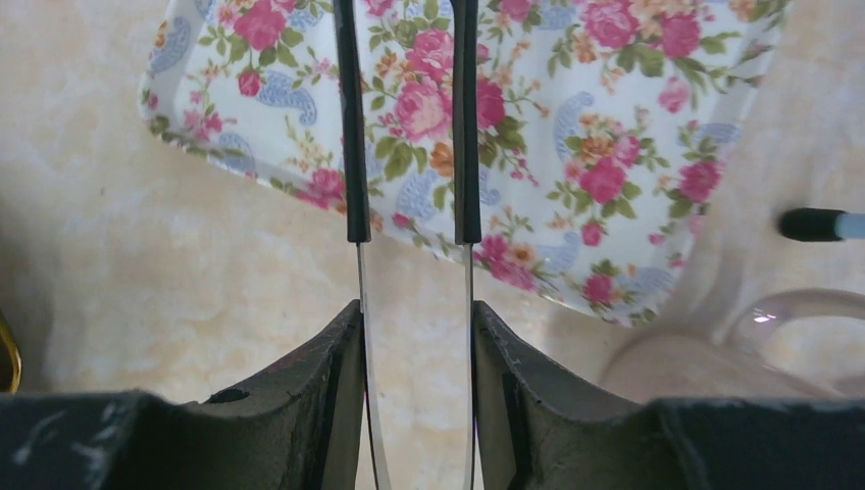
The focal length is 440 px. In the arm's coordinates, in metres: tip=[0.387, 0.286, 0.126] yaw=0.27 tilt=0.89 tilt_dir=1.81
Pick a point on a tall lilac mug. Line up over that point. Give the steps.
Tall lilac mug: at (671, 364)
Spot straight below the gripper: (416, 287)
Gap right in the image ≈ 0.126 m
Gap up in the image ≈ -0.036 m
Image right, in the arm's axes = (cos(yaw), sin(yaw)) = (cos(0.27), sin(0.27)) = (0.964, 0.267)
Image up, in the arm's axes = (-sin(yaw), cos(yaw)) = (-0.267, 0.964)
Move = gap right × image right + gap up × image up = 0.126 × (0.964, 0.267) + (-0.036) × (-0.267, 0.964) = (0.131, -0.001) m
Target = tip + move = (0.387, 0.286) + (0.131, -0.001) = (0.518, 0.285) m
Distance to move = √(0.131² + (-0.001)²) = 0.131 m
Lined up already (within 0.02 m)? 0.131 ≥ 0.02, so no
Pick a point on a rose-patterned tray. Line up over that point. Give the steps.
Rose-patterned tray: at (620, 79)
Spot straight below the gripper: (416, 287)
Gap right in the image ≈ 0.113 m
Gap up in the image ≈ 0.116 m
Image right, in the arm's axes = (cos(yaw), sin(yaw)) = (cos(0.27), sin(0.27)) = (0.964, 0.267)
Image up, in the arm's axes = (-sin(yaw), cos(yaw)) = (-0.267, 0.964)
Move = gap right × image right + gap up × image up = 0.113 × (0.964, 0.267) + 0.116 × (-0.267, 0.964) = (0.078, 0.142) m
Target = tip + move = (0.387, 0.286) + (0.078, 0.142) = (0.465, 0.428) m
Distance to move = √(0.078² + 0.142²) = 0.162 m
Lined up already (within 0.02 m)? 0.162 ≥ 0.02, so no
